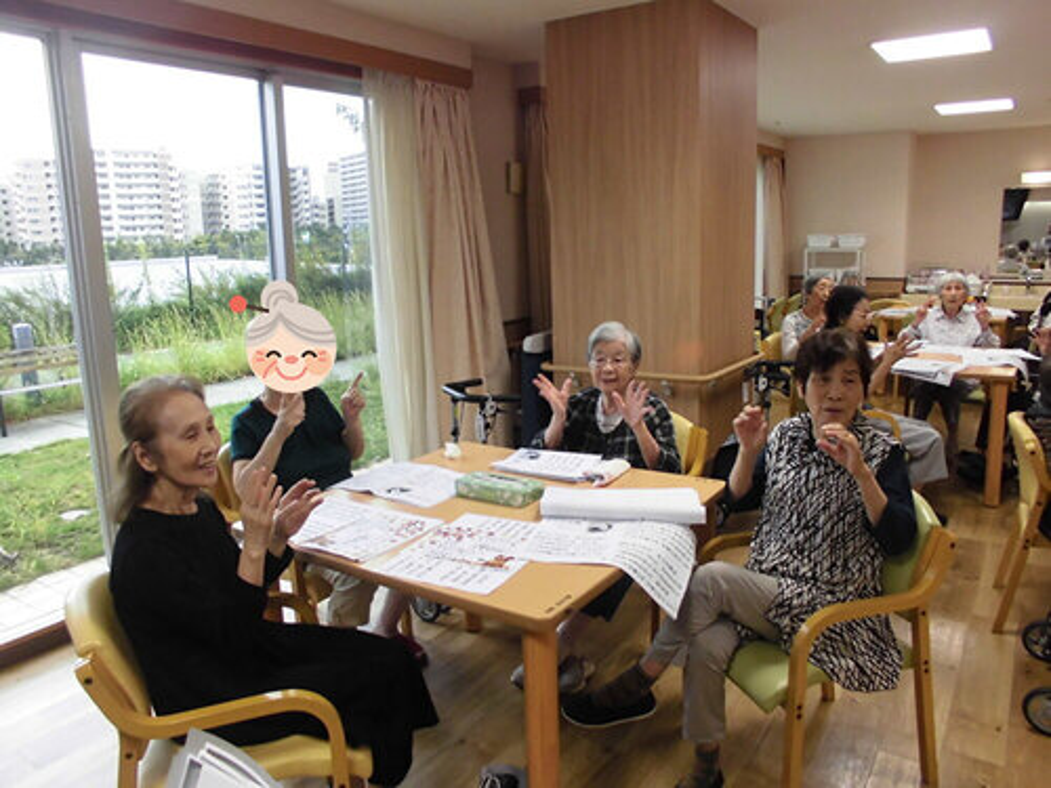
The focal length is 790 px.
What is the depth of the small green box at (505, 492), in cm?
221.0
